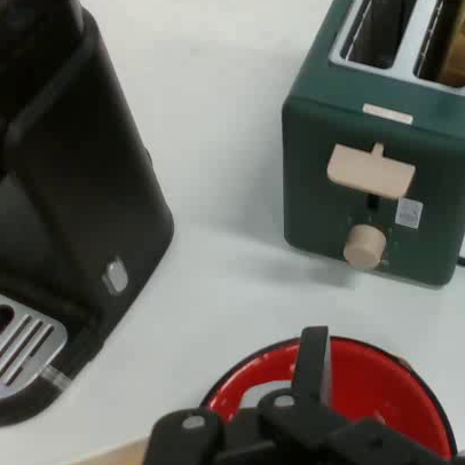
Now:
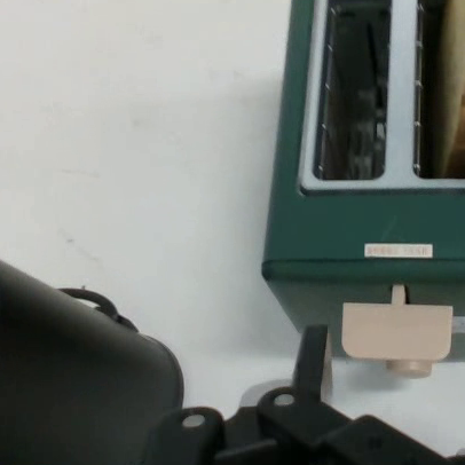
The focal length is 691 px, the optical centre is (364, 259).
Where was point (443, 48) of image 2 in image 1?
[455, 22]
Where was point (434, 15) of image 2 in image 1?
[453, 4]
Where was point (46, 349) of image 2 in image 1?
[104, 107]
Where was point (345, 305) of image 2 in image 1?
[336, 145]
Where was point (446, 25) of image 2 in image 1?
[461, 8]
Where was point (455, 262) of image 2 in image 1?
[426, 133]
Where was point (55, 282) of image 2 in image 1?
hidden
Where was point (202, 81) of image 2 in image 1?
[253, 38]
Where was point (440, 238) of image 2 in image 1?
[420, 114]
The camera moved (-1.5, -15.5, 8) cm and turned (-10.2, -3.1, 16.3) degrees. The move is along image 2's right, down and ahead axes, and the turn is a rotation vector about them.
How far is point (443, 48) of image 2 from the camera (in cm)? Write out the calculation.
Same point in image 1: (455, 22)
Lens distortion: small
Without the rotation = (455, 22) rotated by (10.2, 3.1, -16.3) degrees = (407, -150)
Shift in y = -150 - 48 = -198 px
Pixels from centre = -150 - 259 = -409 px
Depth = (focal length * move down - pixels from centre * move ahead) / shift = (691 * (-15.5) - (-409) * 8) / (-198) = (-10710.5 - (-3272)) / (-198) = -7438.5 / (-198) = 37.6 cm
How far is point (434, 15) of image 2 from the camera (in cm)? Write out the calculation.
Same point in image 1: (453, 4)
Lens distortion: small
Without the rotation = (453, 4) rotated by (10.2, 3.1, -16.3) degrees = (399, -170)
Shift in y = -170 - 15 = -185 px
Pixels from centre = -170 - 259 = -429 px
Depth = (focal length * move down - pixels from centre * move ahead) / shift = (691 * (-15.5) - (-429) * 8) / (-185) = (-10710.5 - (-3432)) / (-185) = -7278.5 / (-185) = 39.3 cm
